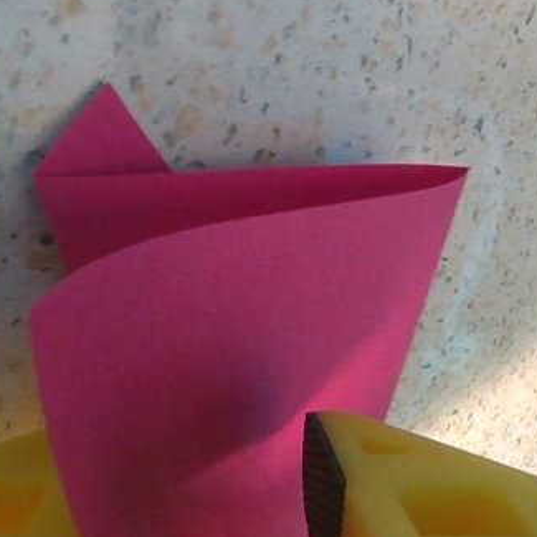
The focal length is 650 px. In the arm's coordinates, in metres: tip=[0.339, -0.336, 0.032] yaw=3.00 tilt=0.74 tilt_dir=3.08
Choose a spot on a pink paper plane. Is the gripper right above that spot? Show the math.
Pink paper plane: at (233, 303)
Spot straight below the gripper: (222, 436)
Offset right in the picture ≈ 0.004 m
Offset up in the picture ≈ 0.021 m
Picture right, in the arm's axes = (cos(yaw), sin(yaw)) = (cos(3.00), sin(3.00)) = (-0.990, 0.141)
Picture up, in the arm's axes = (-sin(yaw), cos(yaw)) = (-0.141, -0.990)
Move = offset right · picture right + offset up · picture up = 0.004 · (-0.990, 0.141) + 0.021 · (-0.141, -0.990) = (-0.007, -0.020) m
New position = tip + move = (0.339, -0.336) + (-0.007, -0.020) = (0.332, -0.356) m
Length of the move = √((-0.007)² + (-0.020)²) = 0.021 m
Lined up (within 0.02 m)? 0.021 ≥ 0.02, so no
